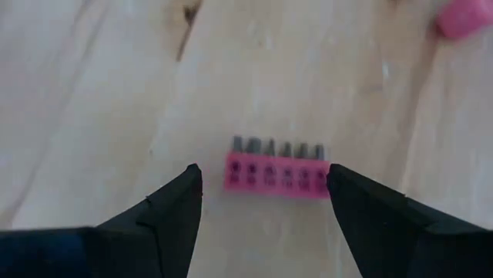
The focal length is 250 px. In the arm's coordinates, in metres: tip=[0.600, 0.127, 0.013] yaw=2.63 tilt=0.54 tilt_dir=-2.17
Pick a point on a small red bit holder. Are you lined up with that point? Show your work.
Small red bit holder: at (278, 174)
Where the gripper would land: (266, 182)
Gap right in the image ~ 0.006 m
Gap up in the image ~ 0.005 m
Image right, in the arm's axes = (cos(yaw), sin(yaw)) = (cos(2.63), sin(2.63)) = (-0.872, 0.490)
Image up, in the arm's axes = (-sin(yaw), cos(yaw)) = (-0.490, -0.872)
Move = gap right * image right + gap up * image up = 0.006 * (-0.872, 0.490) + 0.005 * (-0.490, -0.872) = (-0.008, -0.001) m
Target = tip + move = (0.600, 0.127) + (-0.008, -0.001) = (0.592, 0.126) m
Distance to move = sqrt((-0.008)**2 + (-0.001)**2) = 0.008 m
Lined up (within 0.02 m)? 0.008 < 0.02, so yes
